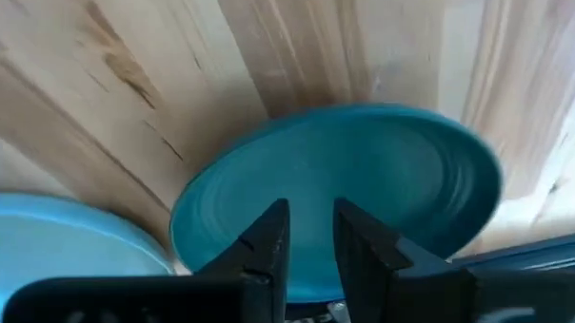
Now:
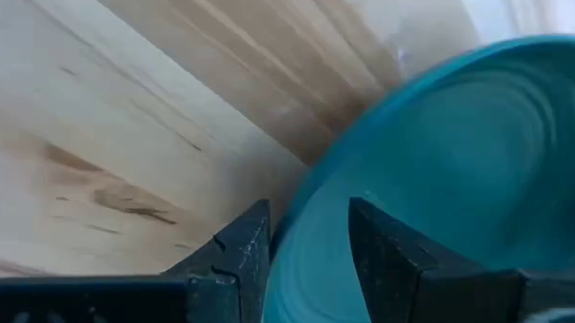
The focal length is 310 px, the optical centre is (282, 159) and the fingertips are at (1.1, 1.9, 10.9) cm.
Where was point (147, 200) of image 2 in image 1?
[141, 80]
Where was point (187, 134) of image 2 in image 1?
[195, 49]
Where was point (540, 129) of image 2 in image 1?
[440, 178]
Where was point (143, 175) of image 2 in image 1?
[148, 60]
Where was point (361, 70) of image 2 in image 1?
[343, 75]
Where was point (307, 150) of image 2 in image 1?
[274, 108]
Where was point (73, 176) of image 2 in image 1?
[98, 33]
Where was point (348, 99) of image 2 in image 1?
[322, 89]
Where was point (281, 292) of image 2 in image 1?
[203, 194]
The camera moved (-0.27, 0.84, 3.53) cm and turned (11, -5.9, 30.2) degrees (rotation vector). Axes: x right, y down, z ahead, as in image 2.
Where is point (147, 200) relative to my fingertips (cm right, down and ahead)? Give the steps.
Same point in image 1: (141, 80)
Lens distortion: small
Corrected for the turn = (141, 80) rotated by (-11, 5.9, -30.2) degrees = (173, 209)
Disparity in x = 173 - 147 = 26 px
Pixels from centre = 173 - 282 = -109 px
Depth = (focal length * move right - pixels from centre * move ahead) / disparity = (310 * (-0.27) - (-109) * 3.53) / 26 = (-83.7 - (-384.77)) / 26 = 301.07 / 26 = 11.6 cm
Right of the camera = (x - centre x) * depth / focal length = (147 - 282) * 11.6 / 310 = -5.1 cm
Down from the camera = (y - centre y) * depth / focal length = (200 - 159) * 11.6 / 310 = 1.5 cm
From the fingertips = (right, down, depth) - fingertips = (-5.1, 1.5, 11.6) - (1.1, 1.9, 10.9) = (-6.2, -0.4, 0.7) cm
Is that point where the fingertips would close? no
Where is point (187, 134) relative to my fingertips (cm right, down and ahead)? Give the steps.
Same point in image 1: (195, 49)
Lens distortion: small
Corrected for the turn = (195, 49) rotated by (-11, 5.9, -30.2) degrees = (204, 158)
Disparity in y = 158 - 134 = 24 px
Pixels from centre = 158 - 159 = -1 px
Depth = (focal length * move down - pixels from centre * move ahead) / disparity = (310 * 0.84 - (-1) * 3.53) / 24 = (260.4 - (-3.53)) / 24 = 263.93 / 24 = 11.0 cm
Right of the camera = (x - centre x) * depth / focal length = (187 - 282) * 11.0 / 310 = -3.4 cm
Down from the camera = (y - centre y) * depth / focal length = (134 - 159) * 11.0 / 310 = -0.9 cm
From the fingertips = (right, down, depth) - fingertips = (-3.4, -0.9, 11.0) - (1.1, 1.9, 10.9) = (-4.5, -2.8, 0.1) cm
Is that point where the fingertips would close? no
